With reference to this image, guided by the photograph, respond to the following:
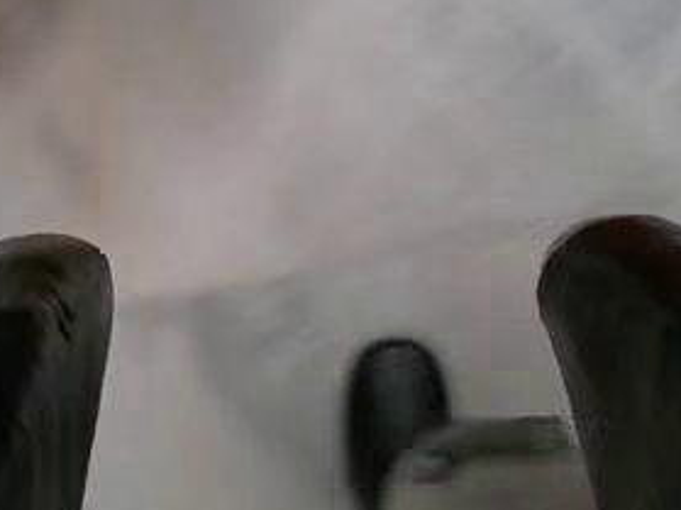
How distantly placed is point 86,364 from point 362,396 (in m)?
0.558

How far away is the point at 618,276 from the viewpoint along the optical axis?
0.092 meters

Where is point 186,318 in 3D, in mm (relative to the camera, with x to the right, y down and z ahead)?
(-102, 41, 647)

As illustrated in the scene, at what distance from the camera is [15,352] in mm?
69

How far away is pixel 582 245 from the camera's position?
0.331ft

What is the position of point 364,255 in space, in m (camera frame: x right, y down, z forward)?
(0.014, -0.001, 0.648)

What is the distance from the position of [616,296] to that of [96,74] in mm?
592

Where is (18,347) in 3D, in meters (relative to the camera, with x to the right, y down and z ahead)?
(-0.023, 0.007, 0.070)

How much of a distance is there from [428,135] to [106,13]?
0.743ft

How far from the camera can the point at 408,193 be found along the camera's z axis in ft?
2.121

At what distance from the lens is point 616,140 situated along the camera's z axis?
64.9 centimetres

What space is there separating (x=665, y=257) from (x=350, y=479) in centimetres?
58.5

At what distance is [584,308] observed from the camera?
3.83 inches

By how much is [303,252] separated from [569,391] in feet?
1.792

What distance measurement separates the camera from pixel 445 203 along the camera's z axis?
0.648 m

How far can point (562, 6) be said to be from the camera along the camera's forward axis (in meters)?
0.645

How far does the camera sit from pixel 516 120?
2.121 ft

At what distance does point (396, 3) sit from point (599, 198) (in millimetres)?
182
